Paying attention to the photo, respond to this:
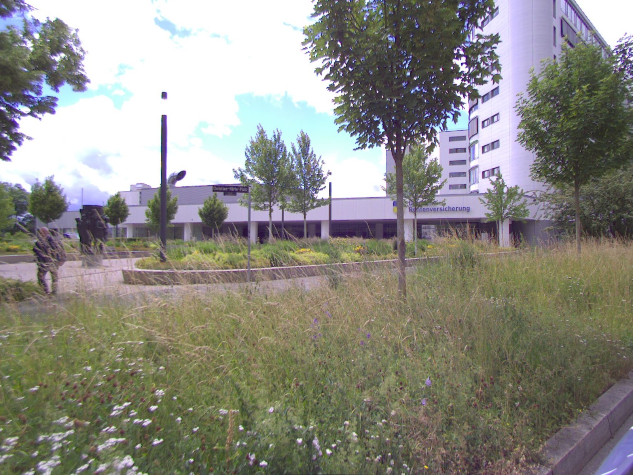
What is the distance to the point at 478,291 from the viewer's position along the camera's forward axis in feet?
21.2

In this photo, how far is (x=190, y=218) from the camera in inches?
2053

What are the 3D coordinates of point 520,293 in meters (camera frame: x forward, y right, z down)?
(6.25, 3.29, 0.86)

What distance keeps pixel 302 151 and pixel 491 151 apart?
35.8m

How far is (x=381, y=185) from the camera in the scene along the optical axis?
853 inches

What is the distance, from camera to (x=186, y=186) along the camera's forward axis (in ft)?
208

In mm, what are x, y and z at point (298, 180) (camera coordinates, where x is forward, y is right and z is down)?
(21059, -951, -2949)

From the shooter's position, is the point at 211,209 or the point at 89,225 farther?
the point at 211,209

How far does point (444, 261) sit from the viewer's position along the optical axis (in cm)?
869

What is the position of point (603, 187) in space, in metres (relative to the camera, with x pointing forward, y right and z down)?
(17.81, 13.30, -2.21)

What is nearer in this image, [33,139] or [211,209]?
[33,139]

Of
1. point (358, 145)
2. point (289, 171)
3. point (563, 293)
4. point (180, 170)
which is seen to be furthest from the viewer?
point (180, 170)

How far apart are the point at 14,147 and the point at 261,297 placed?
897cm

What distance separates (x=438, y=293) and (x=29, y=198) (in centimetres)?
3465

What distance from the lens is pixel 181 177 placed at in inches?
2650

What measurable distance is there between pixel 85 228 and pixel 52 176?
13481 mm

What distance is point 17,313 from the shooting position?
5.52 meters

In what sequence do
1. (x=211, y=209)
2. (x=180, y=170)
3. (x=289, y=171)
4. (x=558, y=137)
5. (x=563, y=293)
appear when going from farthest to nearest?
1. (x=180, y=170)
2. (x=211, y=209)
3. (x=289, y=171)
4. (x=558, y=137)
5. (x=563, y=293)

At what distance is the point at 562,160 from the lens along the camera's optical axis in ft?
38.8

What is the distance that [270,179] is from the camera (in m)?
20.4

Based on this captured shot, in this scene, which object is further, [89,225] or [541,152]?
[89,225]

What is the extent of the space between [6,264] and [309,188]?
17.8 meters

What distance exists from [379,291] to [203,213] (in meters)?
37.9
